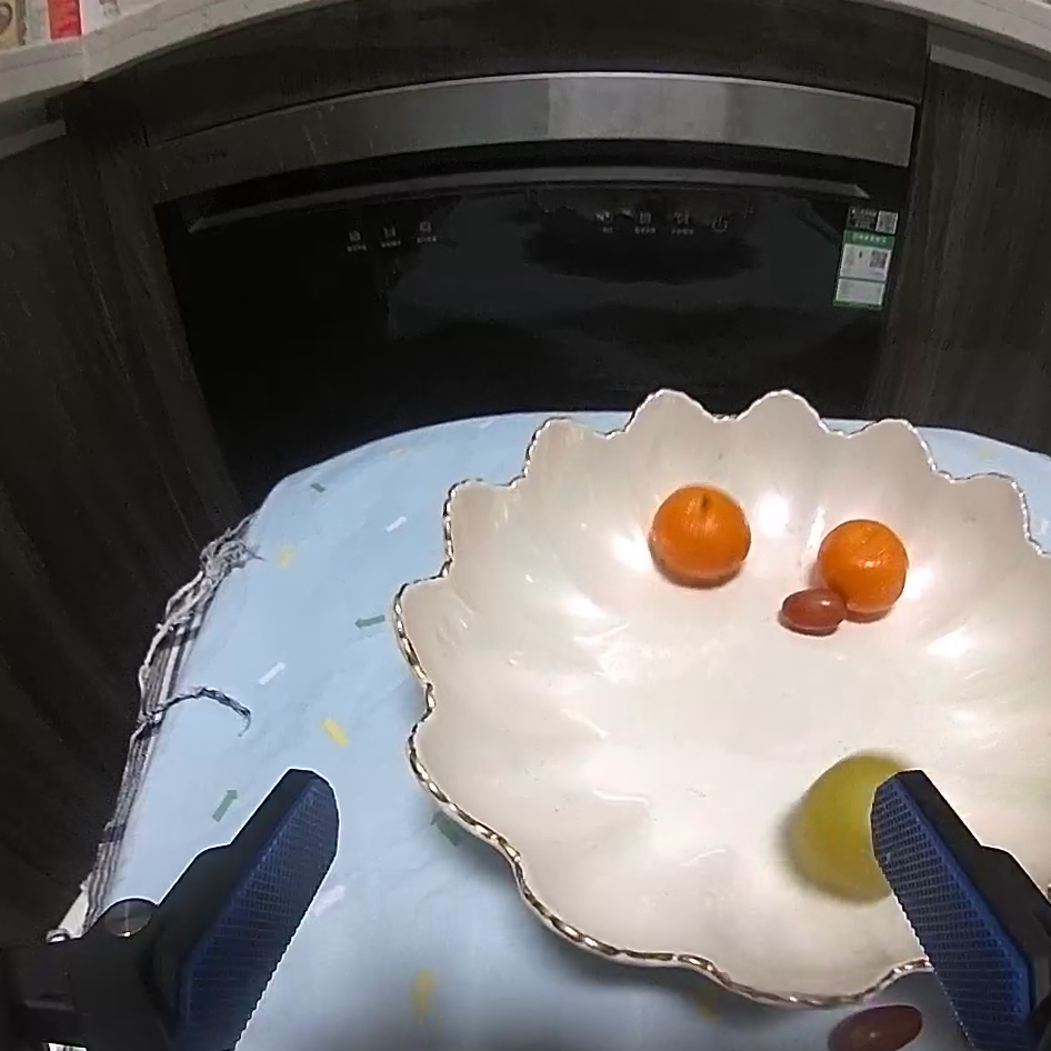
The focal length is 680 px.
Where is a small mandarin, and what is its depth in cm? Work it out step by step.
Pixel: (701, 539)
Edges: (699, 484), (699, 586)
Span in the image = 586 − 484 = 102 px
Physical span ≈ 4.7 cm
Depth = focal length × physical span / span in the image = 680 × 4.7 / 102 = 31.3 cm
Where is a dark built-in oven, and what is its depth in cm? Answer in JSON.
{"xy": [399, 258], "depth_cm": 45.3}
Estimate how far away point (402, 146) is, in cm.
38.9
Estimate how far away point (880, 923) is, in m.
0.193
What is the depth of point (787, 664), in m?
0.287
